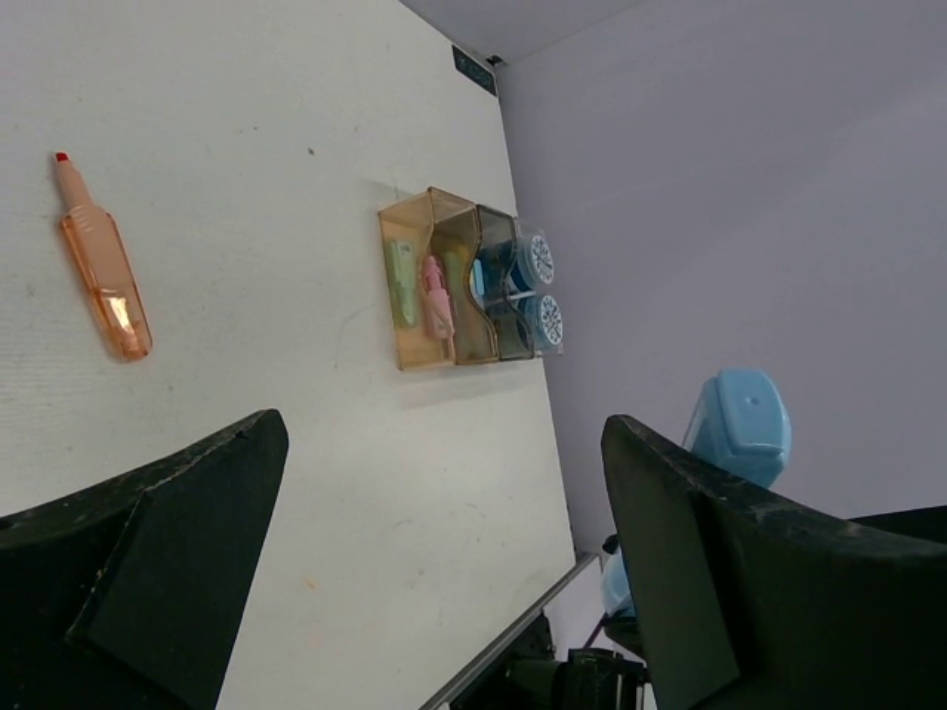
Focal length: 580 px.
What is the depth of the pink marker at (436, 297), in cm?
59.4
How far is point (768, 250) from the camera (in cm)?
70.9
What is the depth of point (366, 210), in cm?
53.3
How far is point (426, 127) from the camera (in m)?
0.64
